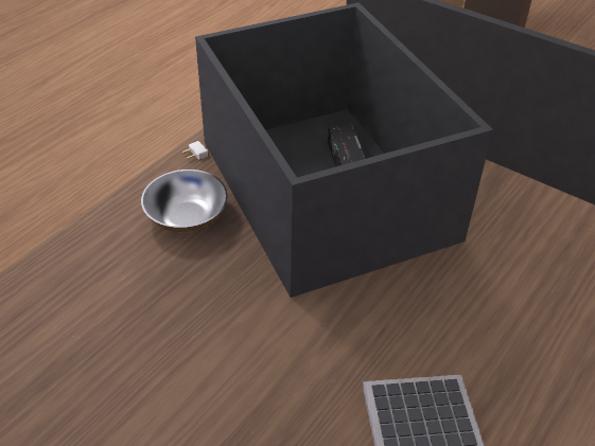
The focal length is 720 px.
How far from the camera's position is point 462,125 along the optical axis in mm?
1041

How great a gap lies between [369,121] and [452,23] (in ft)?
1.081

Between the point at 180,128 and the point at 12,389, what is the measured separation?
198.0 centimetres

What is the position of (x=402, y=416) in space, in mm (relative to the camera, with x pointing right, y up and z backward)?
(130, -240, -906)

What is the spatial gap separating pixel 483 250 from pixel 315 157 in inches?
13.35

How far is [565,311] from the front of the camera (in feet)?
3.454

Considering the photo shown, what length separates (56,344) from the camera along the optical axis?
38.99 inches

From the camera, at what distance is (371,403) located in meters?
0.922

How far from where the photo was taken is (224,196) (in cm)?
116.4

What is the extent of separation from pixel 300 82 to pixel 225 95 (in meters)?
0.251

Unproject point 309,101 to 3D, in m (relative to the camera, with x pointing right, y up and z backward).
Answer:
(0.022, 0.228, -1.343)

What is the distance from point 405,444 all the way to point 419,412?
1.91 inches

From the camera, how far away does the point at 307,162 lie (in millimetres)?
1279

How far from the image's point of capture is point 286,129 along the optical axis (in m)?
1.347

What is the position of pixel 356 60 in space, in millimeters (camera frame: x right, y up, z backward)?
(107, 294, -1300)

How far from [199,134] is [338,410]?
0.622 metres

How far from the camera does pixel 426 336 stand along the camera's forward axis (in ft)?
3.333

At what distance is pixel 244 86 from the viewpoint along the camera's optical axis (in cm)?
125.9
